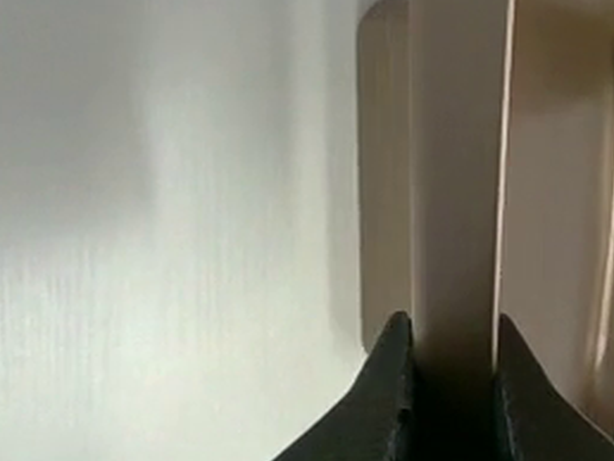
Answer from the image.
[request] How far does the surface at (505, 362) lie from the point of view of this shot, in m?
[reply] 0.11 metres
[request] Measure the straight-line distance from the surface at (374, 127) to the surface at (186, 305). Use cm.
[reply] 12 centimetres
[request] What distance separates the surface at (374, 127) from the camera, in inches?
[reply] 17 inches
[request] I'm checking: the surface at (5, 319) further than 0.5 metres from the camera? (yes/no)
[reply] No
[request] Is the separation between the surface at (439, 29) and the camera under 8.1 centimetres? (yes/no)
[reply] No
